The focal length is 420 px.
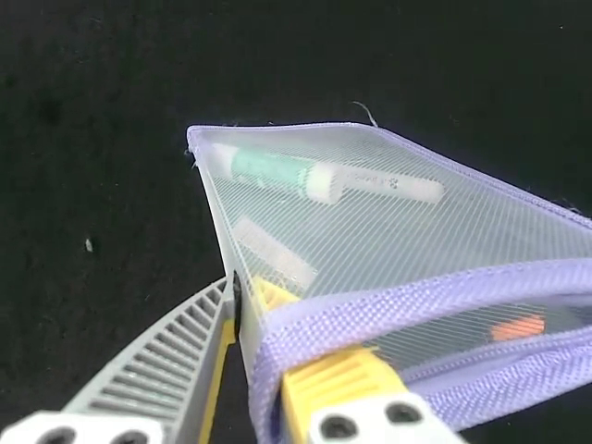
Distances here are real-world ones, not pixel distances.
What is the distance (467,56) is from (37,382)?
0.360 meters

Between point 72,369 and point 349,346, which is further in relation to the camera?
point 72,369

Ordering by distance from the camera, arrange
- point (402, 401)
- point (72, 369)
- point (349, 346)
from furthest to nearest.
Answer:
point (72, 369) → point (349, 346) → point (402, 401)

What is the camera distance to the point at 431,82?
0.306 metres

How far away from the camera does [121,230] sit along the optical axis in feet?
0.877

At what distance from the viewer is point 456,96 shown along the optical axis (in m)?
0.307

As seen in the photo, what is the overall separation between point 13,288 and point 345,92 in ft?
0.815

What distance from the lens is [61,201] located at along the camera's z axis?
265mm

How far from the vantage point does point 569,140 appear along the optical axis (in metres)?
0.313

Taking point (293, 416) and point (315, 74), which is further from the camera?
point (315, 74)

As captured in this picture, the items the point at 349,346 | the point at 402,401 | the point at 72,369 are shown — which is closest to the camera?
the point at 402,401

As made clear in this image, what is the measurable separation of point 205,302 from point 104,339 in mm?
170

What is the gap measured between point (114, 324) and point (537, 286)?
9.12 inches

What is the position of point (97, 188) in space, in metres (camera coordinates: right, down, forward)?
(-0.119, -0.018, 0.269)

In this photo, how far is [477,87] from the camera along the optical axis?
1.017 feet

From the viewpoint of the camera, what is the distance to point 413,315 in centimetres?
10.0

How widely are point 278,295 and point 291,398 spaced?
3.4cm

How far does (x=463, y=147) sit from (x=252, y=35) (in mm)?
170

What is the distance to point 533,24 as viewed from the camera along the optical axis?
1.057 feet

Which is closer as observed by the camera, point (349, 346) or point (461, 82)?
point (349, 346)

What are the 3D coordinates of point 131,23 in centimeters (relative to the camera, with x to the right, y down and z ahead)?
(-10.4, -13.1, 28.7)

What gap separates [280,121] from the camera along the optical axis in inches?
11.42

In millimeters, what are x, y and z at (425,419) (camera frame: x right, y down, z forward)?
(24, 35, 73)
